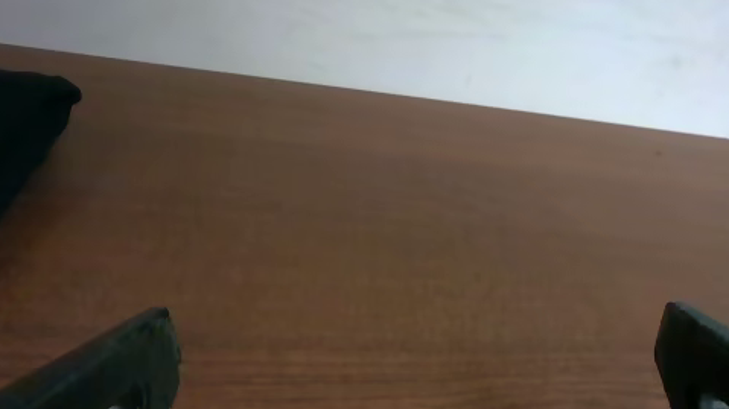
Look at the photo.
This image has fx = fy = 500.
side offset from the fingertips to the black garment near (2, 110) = Left 28.8cm.
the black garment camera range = 33.6cm.
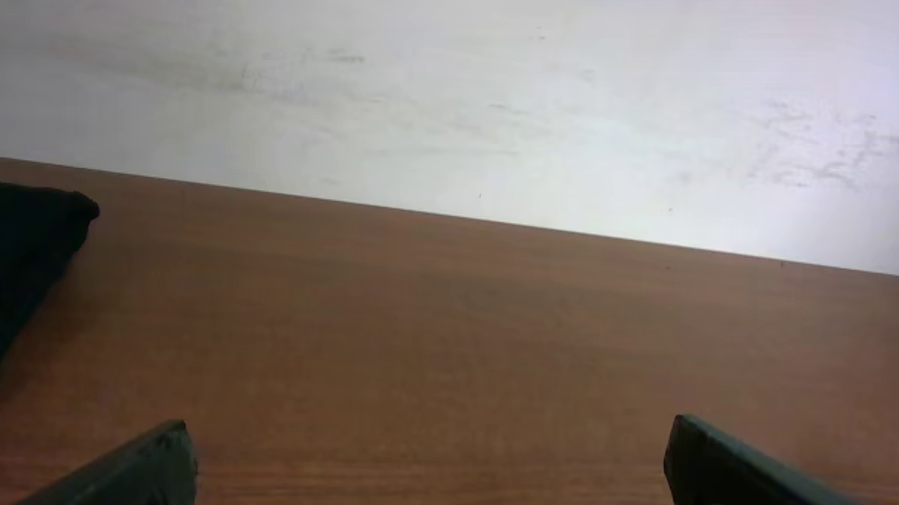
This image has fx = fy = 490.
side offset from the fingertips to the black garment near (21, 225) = Left 28.7cm.
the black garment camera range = 33.6cm.
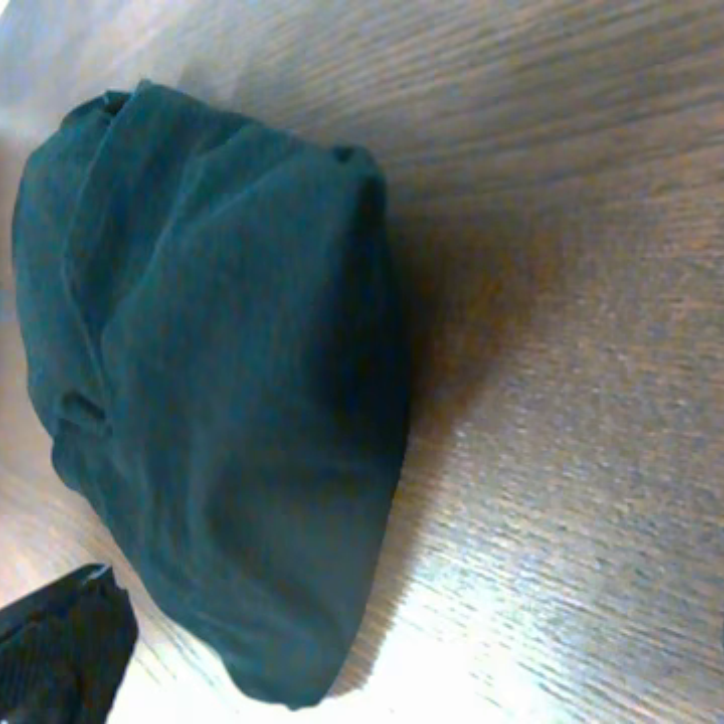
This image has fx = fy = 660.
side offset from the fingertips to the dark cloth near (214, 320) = Left 4.4cm.
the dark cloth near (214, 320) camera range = 13.2cm.
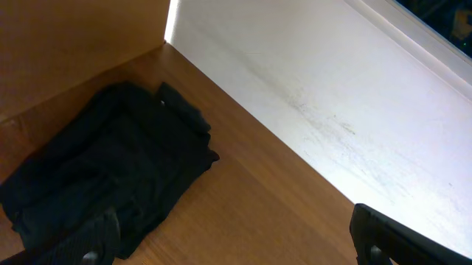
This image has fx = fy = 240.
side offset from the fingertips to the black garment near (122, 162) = Left 20.0cm.
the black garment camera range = 41.9cm.
